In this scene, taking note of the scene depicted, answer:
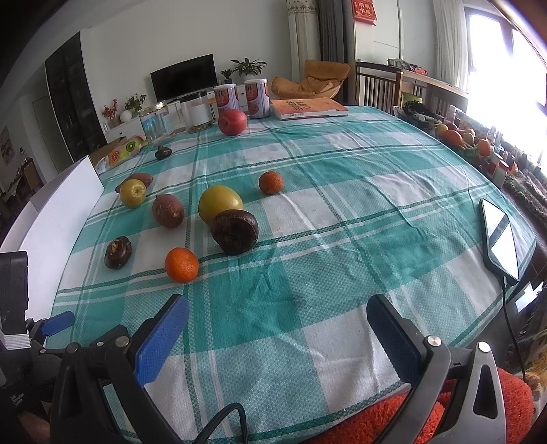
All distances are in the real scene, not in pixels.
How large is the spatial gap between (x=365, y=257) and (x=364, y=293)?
1.55 inches

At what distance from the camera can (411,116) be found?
2.018ft

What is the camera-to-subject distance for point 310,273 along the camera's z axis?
0.611 ft

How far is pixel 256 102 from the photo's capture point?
0.499 meters

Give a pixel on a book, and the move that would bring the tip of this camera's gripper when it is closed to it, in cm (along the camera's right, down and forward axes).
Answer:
[308,108], offset (8.7, -39.3, 38.1)

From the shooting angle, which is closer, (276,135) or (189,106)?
(276,135)

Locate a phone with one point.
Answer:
(501, 239)

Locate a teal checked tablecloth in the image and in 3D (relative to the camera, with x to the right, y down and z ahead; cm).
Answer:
(342, 191), at (8.7, -5.8, 26.8)

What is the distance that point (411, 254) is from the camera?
0.616 feet

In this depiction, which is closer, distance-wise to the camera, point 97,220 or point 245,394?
point 245,394

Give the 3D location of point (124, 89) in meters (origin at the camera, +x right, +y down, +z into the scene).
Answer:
(-2.083, -1.979, 1.765)

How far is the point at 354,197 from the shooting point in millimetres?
258

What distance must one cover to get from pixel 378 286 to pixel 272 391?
0.124 meters

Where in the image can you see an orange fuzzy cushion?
(420, 422)

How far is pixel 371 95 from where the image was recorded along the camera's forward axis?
1.713 metres

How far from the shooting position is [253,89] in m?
0.470

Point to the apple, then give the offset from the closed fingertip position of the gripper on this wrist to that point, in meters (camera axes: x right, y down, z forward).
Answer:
[232,122], offset (-0.100, -0.291, 0.291)

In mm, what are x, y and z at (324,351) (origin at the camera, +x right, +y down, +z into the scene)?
(35, 87, 138)

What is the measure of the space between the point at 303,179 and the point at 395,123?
1.451ft

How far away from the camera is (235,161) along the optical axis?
13.76 inches

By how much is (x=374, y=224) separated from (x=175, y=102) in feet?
9.429

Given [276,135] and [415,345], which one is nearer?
[415,345]
